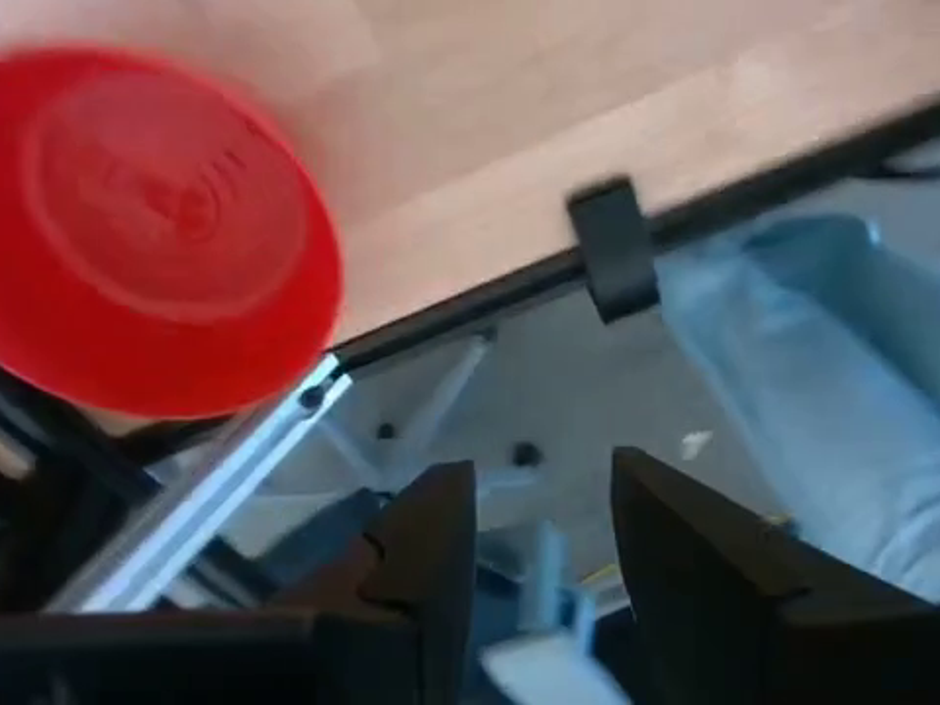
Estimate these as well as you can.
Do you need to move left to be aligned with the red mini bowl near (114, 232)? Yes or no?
Yes.

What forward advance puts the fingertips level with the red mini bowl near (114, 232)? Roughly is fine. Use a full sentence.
In the pointing direction, the distance still to close between the jaws and the red mini bowl near (114, 232) is 14 cm.

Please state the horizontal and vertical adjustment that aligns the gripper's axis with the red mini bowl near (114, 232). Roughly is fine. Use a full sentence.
Aligning the claw with the red mini bowl near (114, 232) in gripper coordinates takes 15 cm left and 2 cm up.

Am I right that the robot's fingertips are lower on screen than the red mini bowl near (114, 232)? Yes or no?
Yes.

